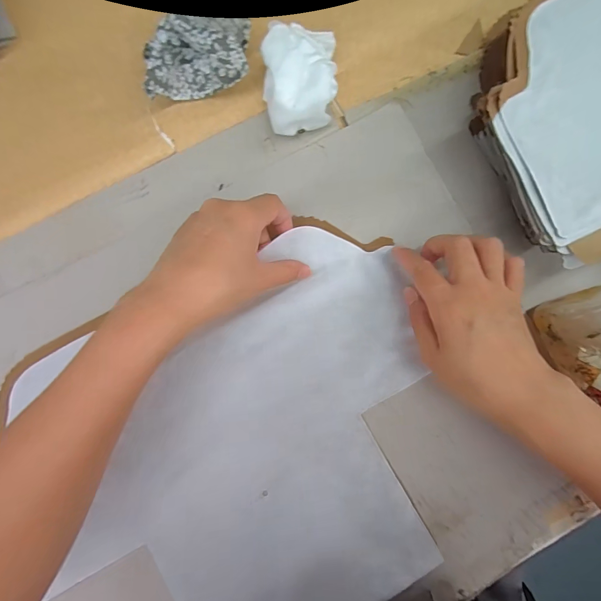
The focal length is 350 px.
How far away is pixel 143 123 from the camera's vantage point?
328 mm

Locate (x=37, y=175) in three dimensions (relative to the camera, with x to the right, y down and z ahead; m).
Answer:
(-0.245, -0.117, 0.325)

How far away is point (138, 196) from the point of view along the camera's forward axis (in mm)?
329

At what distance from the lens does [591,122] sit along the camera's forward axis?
0.896 ft

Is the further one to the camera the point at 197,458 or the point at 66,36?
the point at 66,36

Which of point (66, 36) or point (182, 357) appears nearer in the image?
point (182, 357)

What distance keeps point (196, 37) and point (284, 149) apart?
11.6 cm

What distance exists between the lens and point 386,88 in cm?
34.5

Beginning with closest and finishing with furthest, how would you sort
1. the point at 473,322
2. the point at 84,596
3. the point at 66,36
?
the point at 473,322 < the point at 84,596 < the point at 66,36

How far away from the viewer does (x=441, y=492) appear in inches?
11.60

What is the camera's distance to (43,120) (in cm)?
32.8

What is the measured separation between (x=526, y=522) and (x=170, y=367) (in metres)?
0.326

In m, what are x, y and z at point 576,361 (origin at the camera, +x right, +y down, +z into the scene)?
(0.211, 0.047, 0.267)

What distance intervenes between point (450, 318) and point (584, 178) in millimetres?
155

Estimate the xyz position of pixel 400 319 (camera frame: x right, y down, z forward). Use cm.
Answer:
(8.8, 1.7, 30.9)

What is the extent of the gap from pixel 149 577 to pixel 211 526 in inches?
2.38

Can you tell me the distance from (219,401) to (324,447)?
0.321ft

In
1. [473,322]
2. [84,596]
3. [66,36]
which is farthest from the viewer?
[66,36]

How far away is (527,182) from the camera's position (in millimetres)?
266

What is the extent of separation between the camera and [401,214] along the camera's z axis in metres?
0.324

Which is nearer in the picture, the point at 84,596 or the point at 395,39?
the point at 84,596

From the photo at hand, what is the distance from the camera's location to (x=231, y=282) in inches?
8.95

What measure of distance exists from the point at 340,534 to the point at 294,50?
39.9 cm
